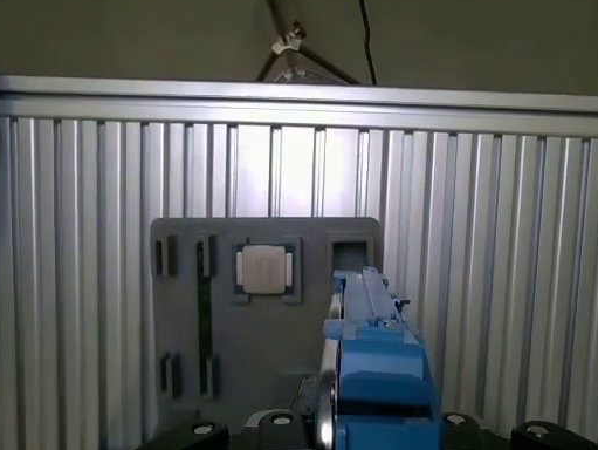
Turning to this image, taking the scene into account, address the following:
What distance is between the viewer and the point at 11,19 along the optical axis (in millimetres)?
1232

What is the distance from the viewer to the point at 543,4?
114.0cm

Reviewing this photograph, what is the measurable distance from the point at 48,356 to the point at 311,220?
0.917ft

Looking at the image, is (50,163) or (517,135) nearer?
(517,135)

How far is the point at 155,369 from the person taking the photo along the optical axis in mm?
402

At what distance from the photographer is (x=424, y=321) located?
413 mm

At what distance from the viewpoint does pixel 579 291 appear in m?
0.403

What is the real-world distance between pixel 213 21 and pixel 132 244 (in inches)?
36.32

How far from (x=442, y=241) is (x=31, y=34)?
1.248m

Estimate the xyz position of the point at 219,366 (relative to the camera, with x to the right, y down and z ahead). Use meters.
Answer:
(-0.072, 0.129, 0.420)

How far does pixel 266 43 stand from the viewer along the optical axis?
1167mm

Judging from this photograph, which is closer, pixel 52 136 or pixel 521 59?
pixel 52 136

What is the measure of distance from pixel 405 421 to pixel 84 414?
43.6 cm

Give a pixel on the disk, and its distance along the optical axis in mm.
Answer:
[380, 375], 104 mm

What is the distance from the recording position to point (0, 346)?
44.4 cm

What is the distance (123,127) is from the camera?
42.9cm

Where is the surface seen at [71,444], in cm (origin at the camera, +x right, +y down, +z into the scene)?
(-21.8, 21.1, 44.1)

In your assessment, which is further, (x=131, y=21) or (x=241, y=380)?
(x=131, y=21)
